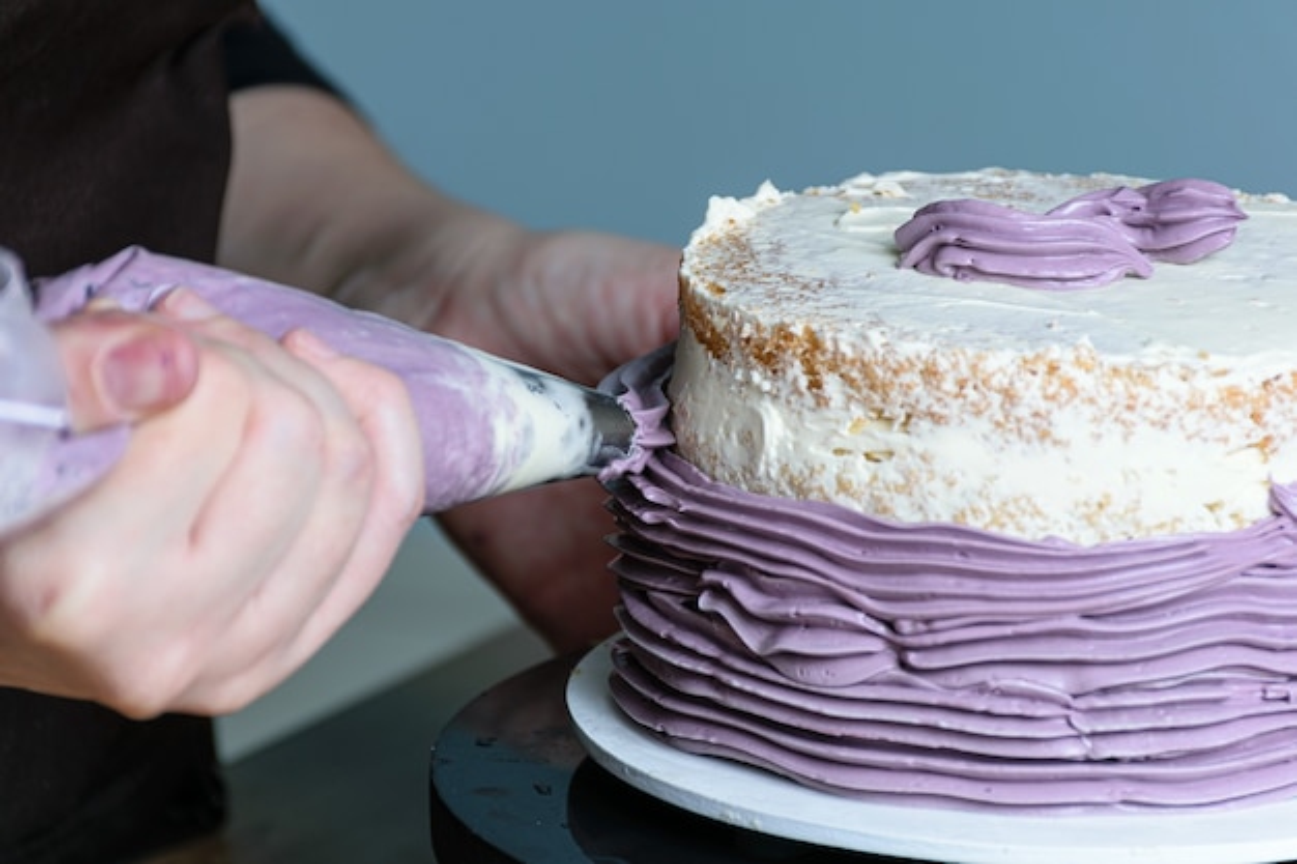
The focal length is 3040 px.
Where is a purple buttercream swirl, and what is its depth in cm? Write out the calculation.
Location: (1070, 235)
Opposite edges: (900, 251), (1244, 218)
Size in pixels = sqrt((1244 - 900)^2 + (251 - 218)^2) = 346 px
Physical size: about 8.5 cm
Distance = focal length * physical size / size in pixels = 3040 * 8.5 / 346 = 74.7 cm
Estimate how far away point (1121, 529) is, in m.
0.696
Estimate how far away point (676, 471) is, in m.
0.749
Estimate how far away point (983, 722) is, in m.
0.698
